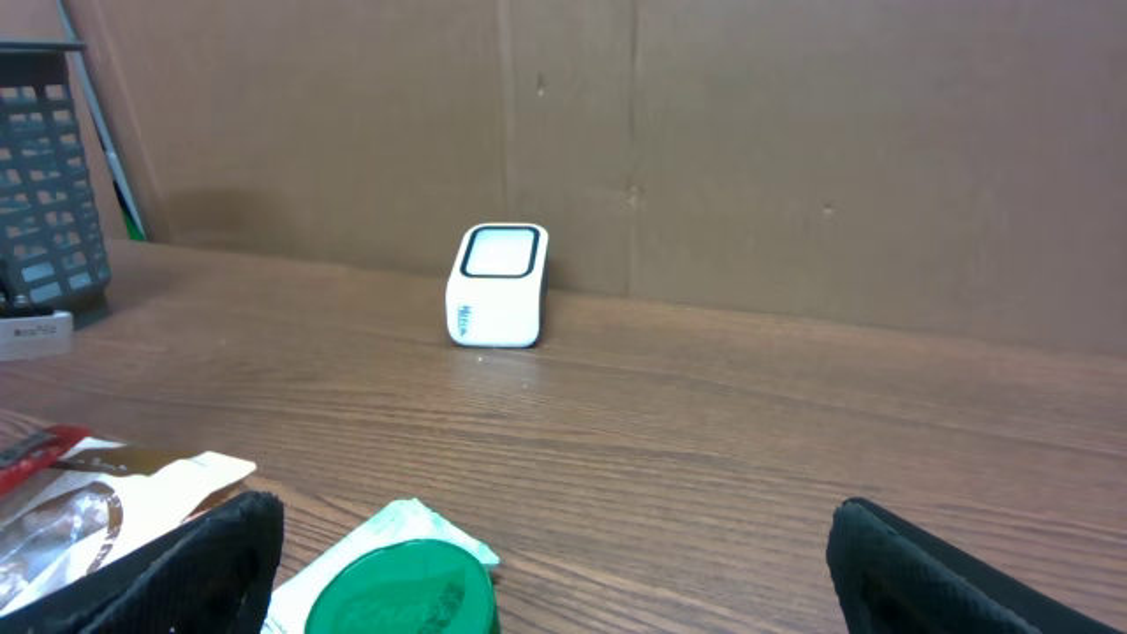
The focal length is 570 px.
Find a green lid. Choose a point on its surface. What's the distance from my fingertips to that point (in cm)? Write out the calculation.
Where the fingertips would meet: pixel (557, 524), depth ≈ 9.5 cm
Green lid: pixel (412, 589), depth ≈ 20.9 cm
Forward = object depth - fingertip depth = 20.9 - 9.5 = 11.4 cm
Right of the fingertips ≈ -5.3 cm
Down from the fingertips ≈ 6.6 cm
Distance = sqrt(forward^2 + right^2 + down^2) = sqrt(11.4^2 + (-5.3)^2 + 6.6^2) = 14.2 cm
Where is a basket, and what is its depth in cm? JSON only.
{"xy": [53, 249], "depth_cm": 56.7}
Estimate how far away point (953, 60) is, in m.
0.463
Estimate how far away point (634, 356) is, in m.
0.530
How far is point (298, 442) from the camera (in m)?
0.421
